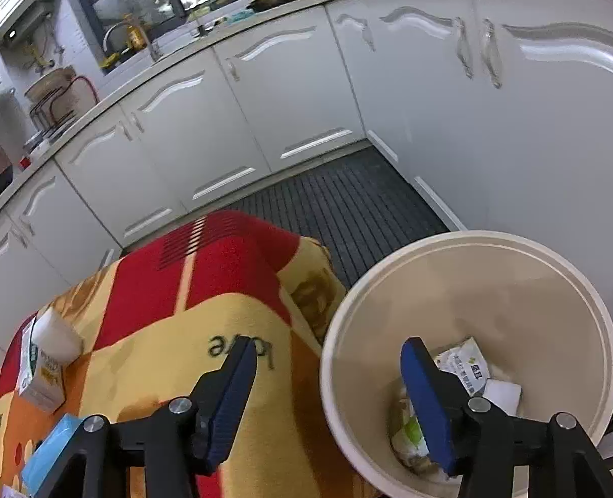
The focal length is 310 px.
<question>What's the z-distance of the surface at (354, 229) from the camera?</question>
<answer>About 105.6 cm.</answer>
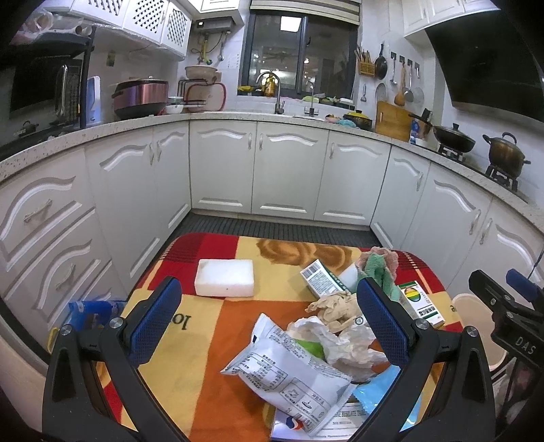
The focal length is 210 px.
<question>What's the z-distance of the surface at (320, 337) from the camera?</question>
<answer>About 19.0 cm.</answer>
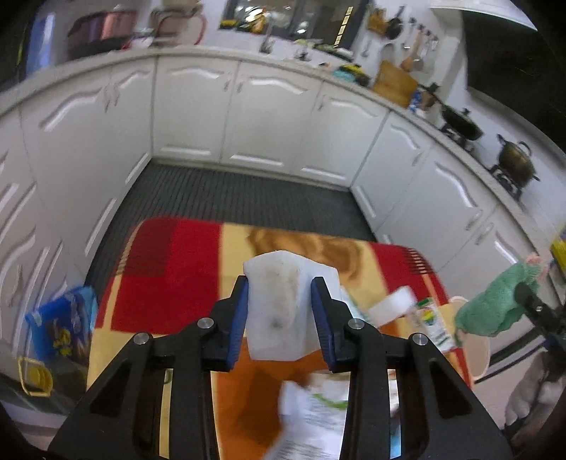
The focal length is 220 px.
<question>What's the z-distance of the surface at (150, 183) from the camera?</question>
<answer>About 108.2 cm.</answer>
